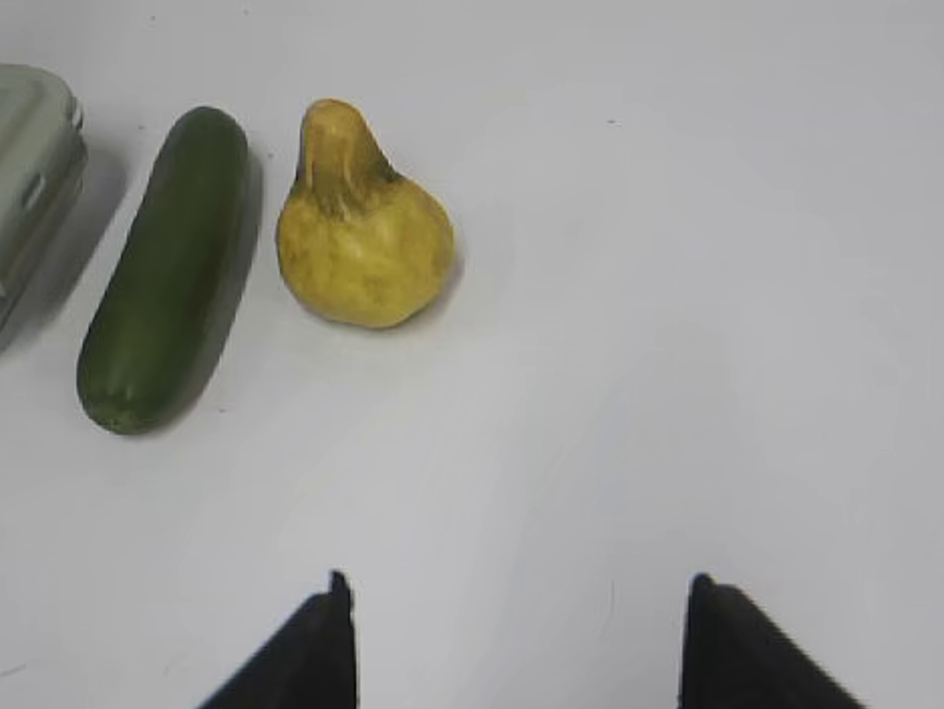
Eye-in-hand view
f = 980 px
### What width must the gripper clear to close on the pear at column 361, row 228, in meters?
0.074 m.

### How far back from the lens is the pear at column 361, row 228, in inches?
15.2 in.

